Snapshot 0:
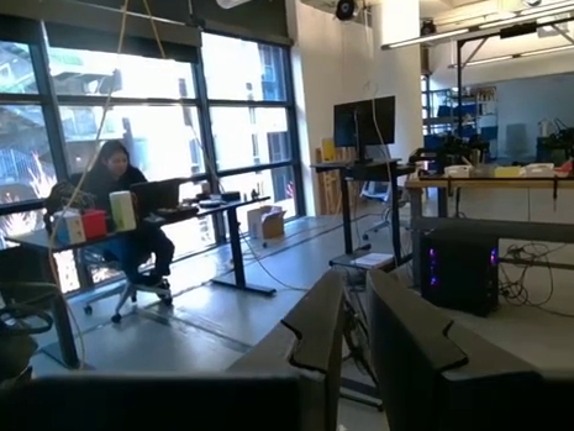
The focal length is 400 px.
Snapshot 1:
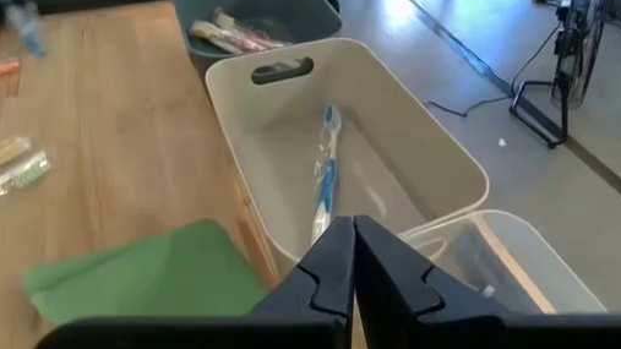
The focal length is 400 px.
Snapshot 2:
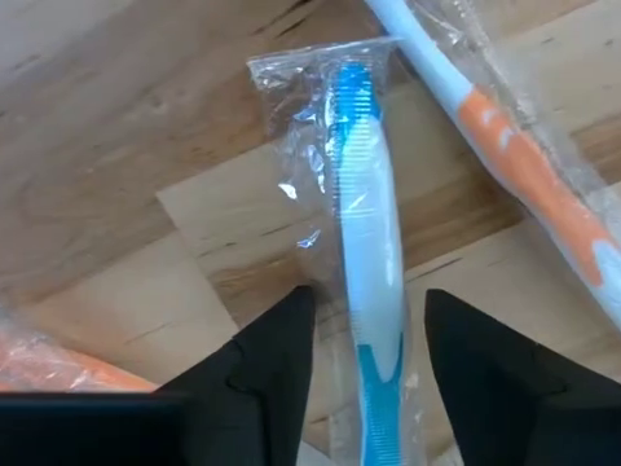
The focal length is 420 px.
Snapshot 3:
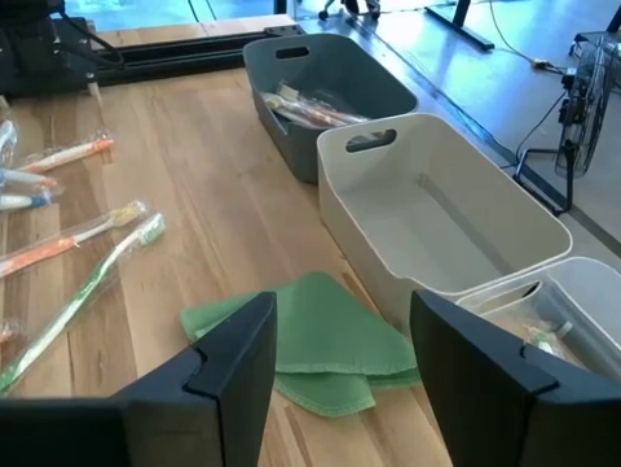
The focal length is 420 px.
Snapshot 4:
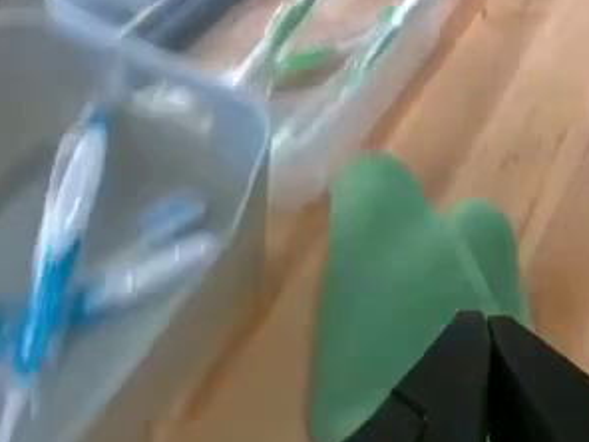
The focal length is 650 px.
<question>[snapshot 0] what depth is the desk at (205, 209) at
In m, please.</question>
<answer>2.79 meters</answer>
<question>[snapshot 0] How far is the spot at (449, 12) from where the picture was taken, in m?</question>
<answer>5.10 meters</answer>
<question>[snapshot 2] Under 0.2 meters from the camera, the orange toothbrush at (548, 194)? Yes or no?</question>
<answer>yes</answer>
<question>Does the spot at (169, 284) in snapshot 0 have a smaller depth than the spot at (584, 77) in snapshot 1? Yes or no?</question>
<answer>no</answer>
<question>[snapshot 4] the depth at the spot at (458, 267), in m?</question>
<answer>0.27 meters</answer>
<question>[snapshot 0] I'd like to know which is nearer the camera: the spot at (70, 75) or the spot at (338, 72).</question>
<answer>the spot at (70, 75)</answer>
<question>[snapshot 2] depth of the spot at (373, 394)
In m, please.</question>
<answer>0.10 meters</answer>
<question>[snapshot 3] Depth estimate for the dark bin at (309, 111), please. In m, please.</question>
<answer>0.51 meters</answer>
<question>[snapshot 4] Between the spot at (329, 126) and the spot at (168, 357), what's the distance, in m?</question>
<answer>0.15 meters</answer>
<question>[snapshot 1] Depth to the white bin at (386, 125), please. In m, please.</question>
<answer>0.33 meters</answer>
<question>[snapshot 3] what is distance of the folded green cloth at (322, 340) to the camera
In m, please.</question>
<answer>0.31 meters</answer>
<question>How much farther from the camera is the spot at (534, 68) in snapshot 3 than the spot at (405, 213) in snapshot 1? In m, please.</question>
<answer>2.35 meters</answer>
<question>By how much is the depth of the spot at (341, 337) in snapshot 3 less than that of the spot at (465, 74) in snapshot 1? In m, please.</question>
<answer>1.64 meters</answer>
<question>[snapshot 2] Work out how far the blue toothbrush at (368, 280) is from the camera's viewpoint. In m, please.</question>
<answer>0.09 meters</answer>
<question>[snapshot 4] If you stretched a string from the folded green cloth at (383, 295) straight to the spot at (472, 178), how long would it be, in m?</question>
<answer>0.10 meters</answer>
